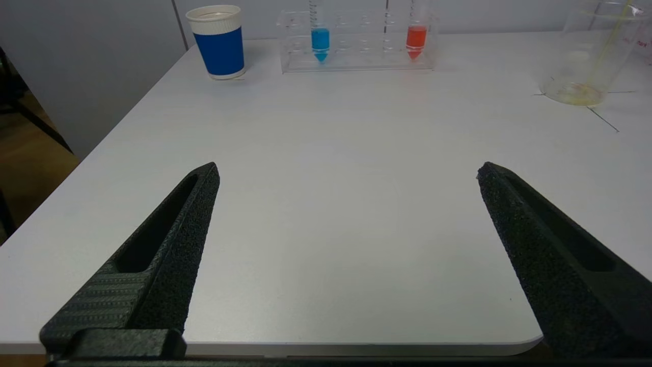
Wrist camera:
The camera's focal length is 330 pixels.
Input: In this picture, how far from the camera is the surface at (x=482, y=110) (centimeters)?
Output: Somewhere near 41.5 centimeters.
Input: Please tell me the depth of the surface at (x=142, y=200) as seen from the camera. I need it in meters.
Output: It's about 0.314 meters away.
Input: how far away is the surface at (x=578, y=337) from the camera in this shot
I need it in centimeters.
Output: I'd say 7.0 centimeters.
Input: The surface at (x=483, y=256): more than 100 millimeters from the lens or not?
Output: Yes.
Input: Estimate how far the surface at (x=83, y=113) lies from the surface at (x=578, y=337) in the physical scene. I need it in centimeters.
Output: About 104.6 centimeters.
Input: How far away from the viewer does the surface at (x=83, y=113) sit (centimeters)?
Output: The camera is 84.2 centimeters from the surface at (x=83, y=113).
